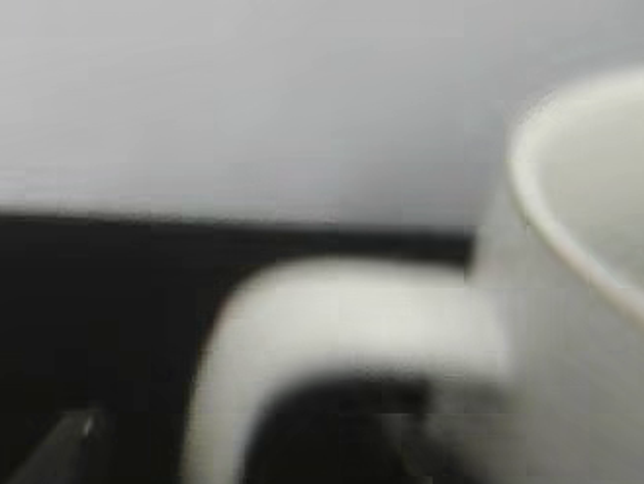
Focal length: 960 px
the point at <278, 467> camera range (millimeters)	180
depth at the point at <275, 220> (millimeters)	265
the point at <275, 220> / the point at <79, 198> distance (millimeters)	55
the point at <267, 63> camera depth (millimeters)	241
